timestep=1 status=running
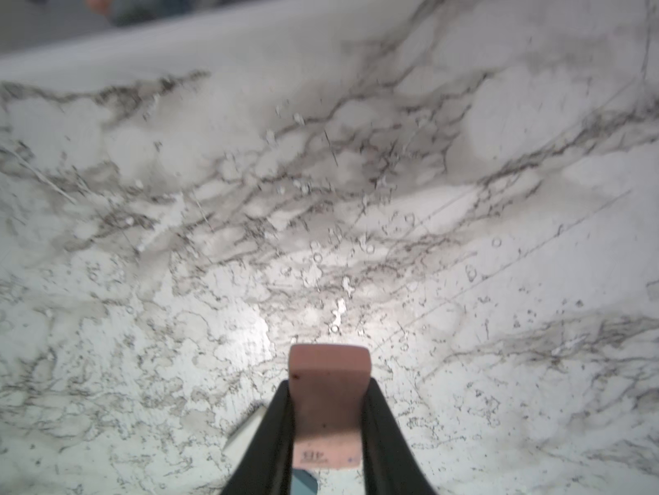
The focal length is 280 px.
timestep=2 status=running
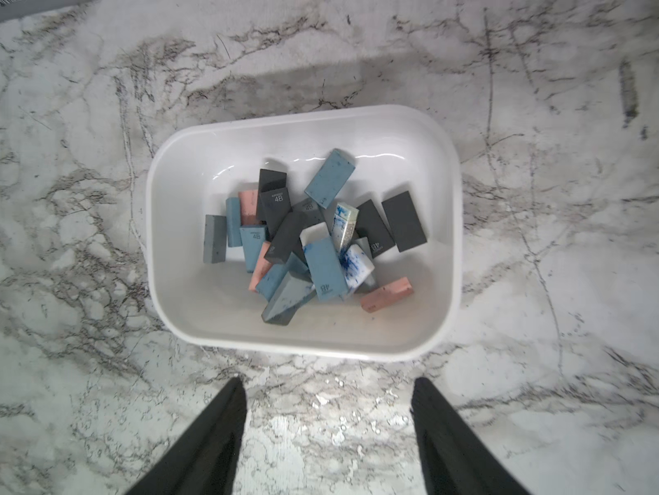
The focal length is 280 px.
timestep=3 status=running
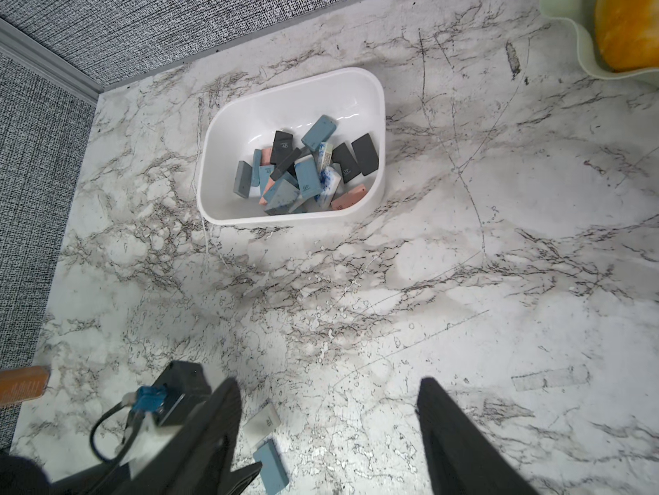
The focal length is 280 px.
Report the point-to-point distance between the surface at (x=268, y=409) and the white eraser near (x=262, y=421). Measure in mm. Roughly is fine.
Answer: 15 millimeters.
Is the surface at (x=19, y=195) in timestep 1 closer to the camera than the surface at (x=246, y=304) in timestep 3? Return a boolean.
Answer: True
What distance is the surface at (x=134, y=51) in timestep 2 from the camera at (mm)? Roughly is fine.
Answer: 314 millimeters.
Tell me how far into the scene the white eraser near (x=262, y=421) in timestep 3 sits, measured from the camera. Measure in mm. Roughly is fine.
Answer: 337 millimeters.
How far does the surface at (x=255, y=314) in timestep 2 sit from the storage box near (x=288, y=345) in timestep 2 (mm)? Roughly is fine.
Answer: 73 millimeters.
